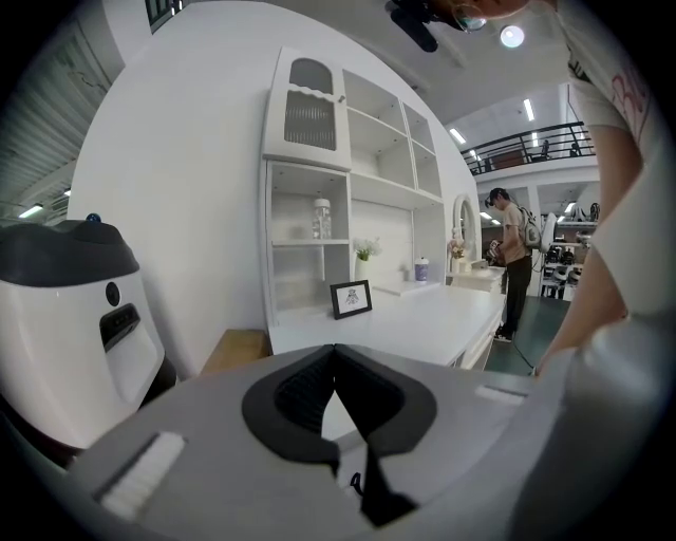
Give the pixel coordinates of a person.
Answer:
(514, 263)

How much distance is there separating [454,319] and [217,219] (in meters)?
0.946

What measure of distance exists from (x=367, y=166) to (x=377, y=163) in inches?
3.79

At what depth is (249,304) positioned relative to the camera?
2.026 feet

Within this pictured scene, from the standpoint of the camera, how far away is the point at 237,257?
23.02 inches

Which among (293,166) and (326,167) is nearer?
(293,166)

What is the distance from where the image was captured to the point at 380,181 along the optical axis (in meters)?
0.599

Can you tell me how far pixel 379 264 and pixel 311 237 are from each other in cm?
45.1

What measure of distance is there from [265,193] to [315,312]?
1.381ft

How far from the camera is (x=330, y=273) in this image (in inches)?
27.11

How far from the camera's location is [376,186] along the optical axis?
0.652 meters

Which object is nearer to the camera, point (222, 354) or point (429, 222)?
point (222, 354)

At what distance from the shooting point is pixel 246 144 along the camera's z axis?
0.547 metres

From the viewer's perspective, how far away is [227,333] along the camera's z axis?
544 mm

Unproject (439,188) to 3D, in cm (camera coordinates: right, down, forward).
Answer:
(64.2, -49.6, 82.6)

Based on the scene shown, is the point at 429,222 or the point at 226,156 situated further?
the point at 429,222

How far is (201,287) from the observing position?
1.725 feet

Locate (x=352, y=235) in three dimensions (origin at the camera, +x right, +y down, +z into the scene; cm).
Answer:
(5.5, -11.6, 54.4)
